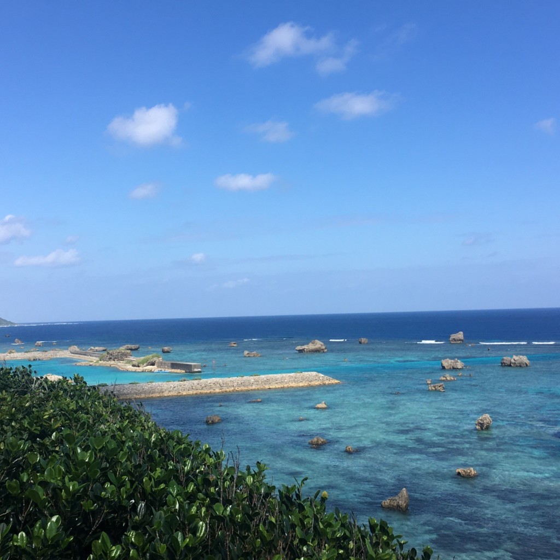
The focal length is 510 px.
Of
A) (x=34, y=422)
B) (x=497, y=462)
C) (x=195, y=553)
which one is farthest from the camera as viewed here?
(x=497, y=462)

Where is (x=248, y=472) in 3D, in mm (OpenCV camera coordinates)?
(-808, 4854, 12773)

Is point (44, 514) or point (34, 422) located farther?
point (34, 422)

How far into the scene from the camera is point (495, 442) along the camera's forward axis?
3822cm

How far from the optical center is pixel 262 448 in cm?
3719

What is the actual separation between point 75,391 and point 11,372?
1162cm

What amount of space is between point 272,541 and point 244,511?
1.33 meters

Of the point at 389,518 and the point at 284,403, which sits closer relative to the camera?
the point at 389,518

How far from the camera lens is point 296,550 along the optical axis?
8812mm

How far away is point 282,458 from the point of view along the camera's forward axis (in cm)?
3453

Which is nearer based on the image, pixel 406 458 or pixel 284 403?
pixel 406 458

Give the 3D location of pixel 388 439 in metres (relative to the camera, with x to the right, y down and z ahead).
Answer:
(8.48, 12.46, 39.53)

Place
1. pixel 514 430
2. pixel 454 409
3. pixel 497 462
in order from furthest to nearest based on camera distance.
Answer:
pixel 454 409
pixel 514 430
pixel 497 462

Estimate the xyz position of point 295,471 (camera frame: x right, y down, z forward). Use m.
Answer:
(0.97, 11.85, 31.36)

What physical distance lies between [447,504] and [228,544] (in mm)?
21210

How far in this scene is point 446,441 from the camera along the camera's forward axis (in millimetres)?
39000

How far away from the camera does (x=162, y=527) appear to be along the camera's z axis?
8.12 m

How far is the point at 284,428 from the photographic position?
43.4 metres

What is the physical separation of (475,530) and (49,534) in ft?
69.5

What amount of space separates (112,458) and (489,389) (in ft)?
196

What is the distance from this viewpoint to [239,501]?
1073 centimetres

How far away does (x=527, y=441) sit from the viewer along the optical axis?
127 ft

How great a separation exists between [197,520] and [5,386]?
22.8m
